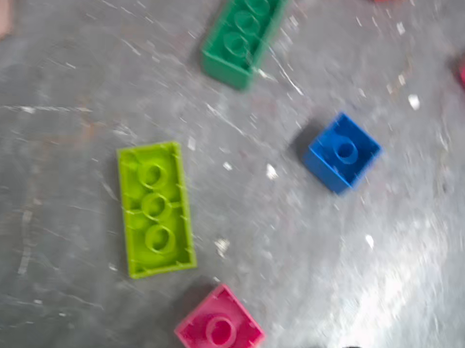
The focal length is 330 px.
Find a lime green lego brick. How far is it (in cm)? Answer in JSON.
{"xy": [156, 209], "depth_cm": 17.2}
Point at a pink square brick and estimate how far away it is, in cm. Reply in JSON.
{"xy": [221, 335], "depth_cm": 15.9}
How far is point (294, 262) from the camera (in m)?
0.190
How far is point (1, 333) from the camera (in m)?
0.168
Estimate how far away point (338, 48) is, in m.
0.228
